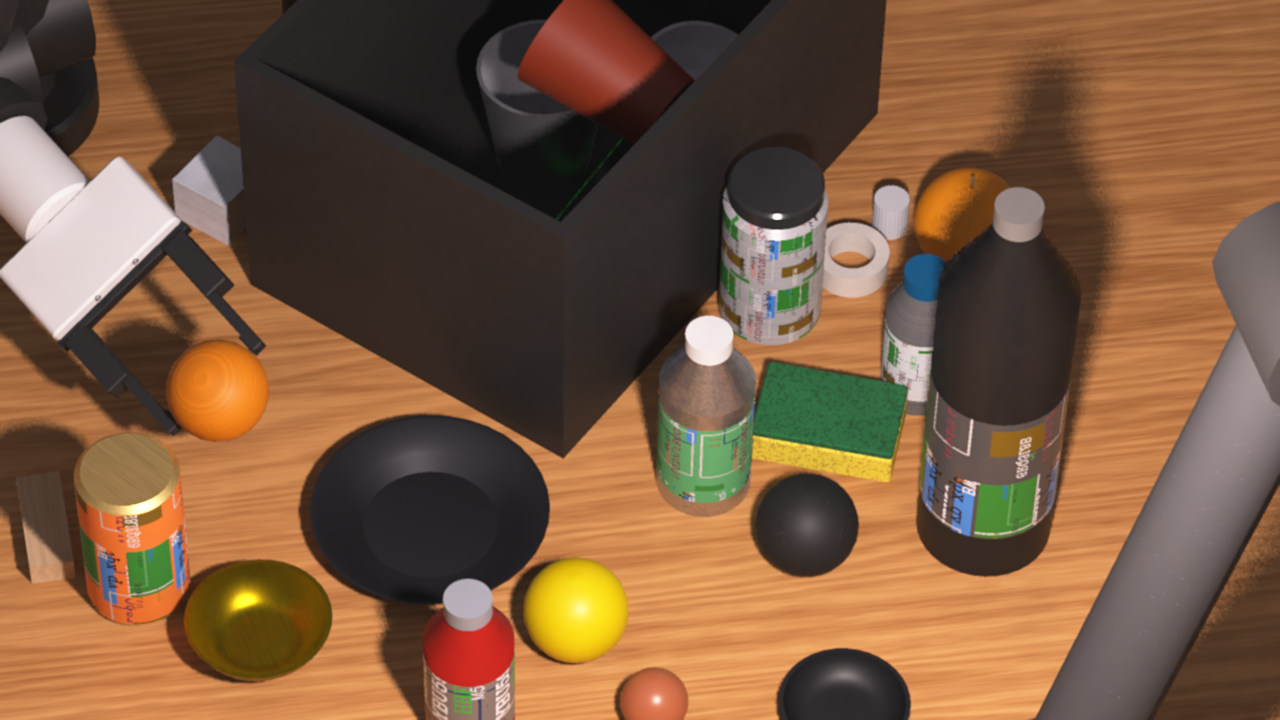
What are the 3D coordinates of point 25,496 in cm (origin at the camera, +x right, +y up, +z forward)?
(-39.8, -8.8, 309.0)

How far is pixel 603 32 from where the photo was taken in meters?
3.158

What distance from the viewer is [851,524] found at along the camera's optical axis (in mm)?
3046

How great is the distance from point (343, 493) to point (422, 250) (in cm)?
16.8

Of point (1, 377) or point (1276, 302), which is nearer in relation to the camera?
point (1276, 302)

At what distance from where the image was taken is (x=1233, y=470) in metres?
2.519

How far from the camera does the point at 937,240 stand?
10.523 feet

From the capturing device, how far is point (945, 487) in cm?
303.1

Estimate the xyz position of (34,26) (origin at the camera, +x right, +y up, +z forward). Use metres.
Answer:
(-0.408, 0.225, 3.217)

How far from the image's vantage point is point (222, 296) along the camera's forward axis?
10.112 feet

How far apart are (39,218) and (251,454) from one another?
8.20 inches

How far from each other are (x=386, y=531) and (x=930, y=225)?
0.428m

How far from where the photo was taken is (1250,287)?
245.2cm

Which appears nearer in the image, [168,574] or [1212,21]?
[168,574]

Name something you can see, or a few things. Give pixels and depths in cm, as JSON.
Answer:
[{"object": "ball", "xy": [807, 525], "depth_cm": 303.1}, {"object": "cup", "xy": [603, 68], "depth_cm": 315.4}]

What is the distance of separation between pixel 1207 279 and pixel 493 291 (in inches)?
20.33

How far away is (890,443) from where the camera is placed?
122.52 inches
